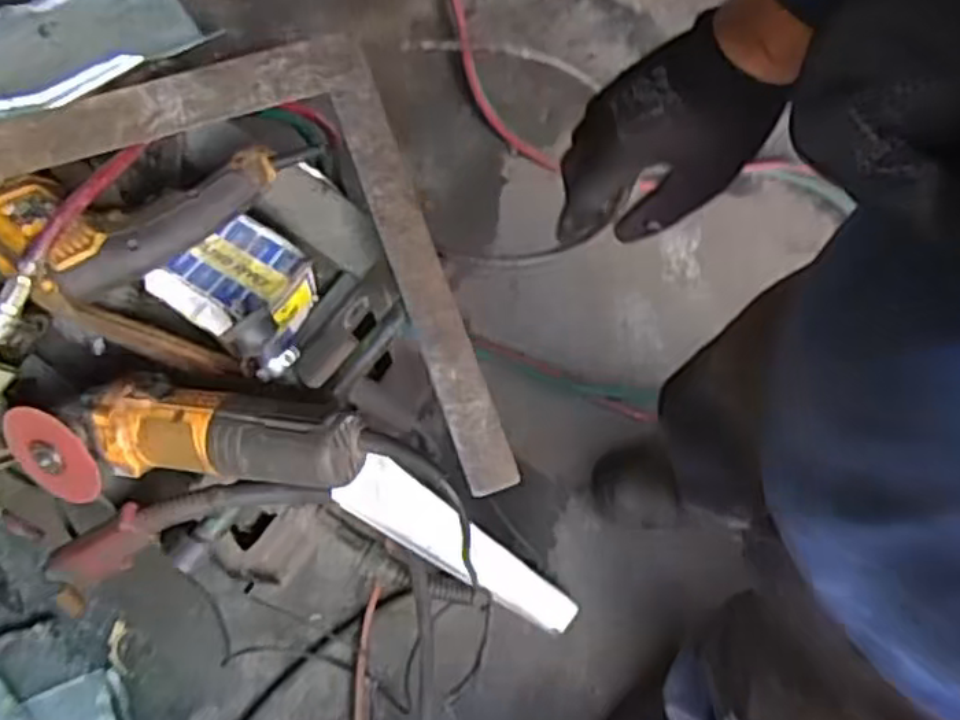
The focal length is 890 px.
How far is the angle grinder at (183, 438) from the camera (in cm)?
64.5
